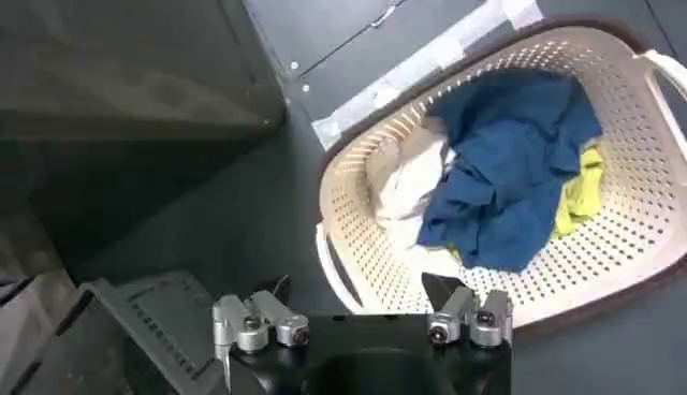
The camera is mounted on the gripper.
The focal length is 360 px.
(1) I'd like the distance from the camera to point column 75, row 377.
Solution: 64 centimetres
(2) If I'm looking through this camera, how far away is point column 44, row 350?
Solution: 55 centimetres
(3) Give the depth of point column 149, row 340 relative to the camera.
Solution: 49 centimetres
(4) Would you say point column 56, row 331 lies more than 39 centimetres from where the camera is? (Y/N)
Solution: Y
